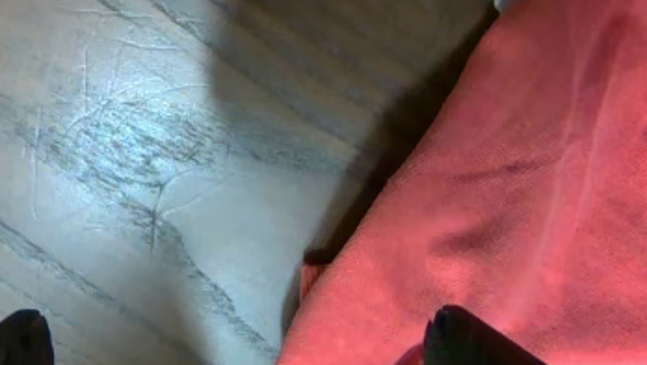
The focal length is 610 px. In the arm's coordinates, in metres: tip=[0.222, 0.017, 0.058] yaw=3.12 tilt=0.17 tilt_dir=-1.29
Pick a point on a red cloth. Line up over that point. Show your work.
Red cloth: pixel (599, 209)
Spot straight below the gripper: (248, 175)
Gap right in the picture: about 0.091 m
Gap up in the picture: about -0.004 m
Picture right, in the arm's axes = (cos(yaw), sin(yaw)) = (cos(3.12), sin(3.12)) = (-1.000, 0.022)
Picture up, in the arm's axes = (-sin(yaw), cos(yaw)) = (-0.022, -1.000)
Move = gap right * picture right + gap up * picture up = 0.091 * (-1.000, 0.022) + (-0.004) * (-0.022, -1.000) = (-0.091, 0.006) m
Target = tip + move = (0.222, 0.017) + (-0.091, 0.006) = (0.131, 0.023) m
Length of the move = sqrt((-0.091)^2 + 0.006^2) = 0.091 m
Lined up before moving (within 0.02 m)? 0.091 >= 0.02, so no
